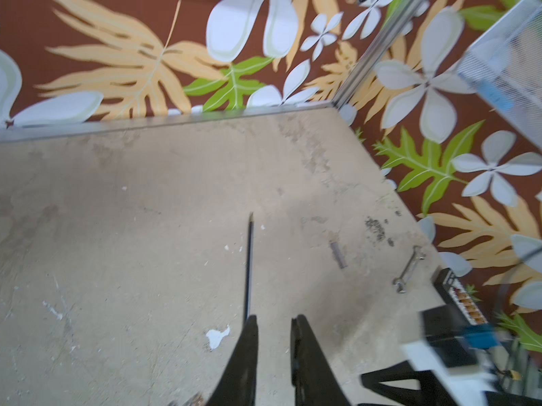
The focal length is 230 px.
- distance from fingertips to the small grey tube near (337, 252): 360 mm
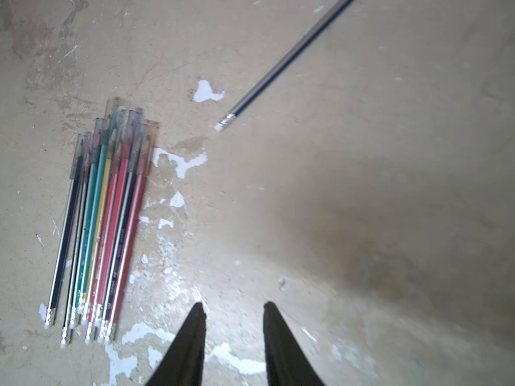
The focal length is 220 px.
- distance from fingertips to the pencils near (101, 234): 177 mm
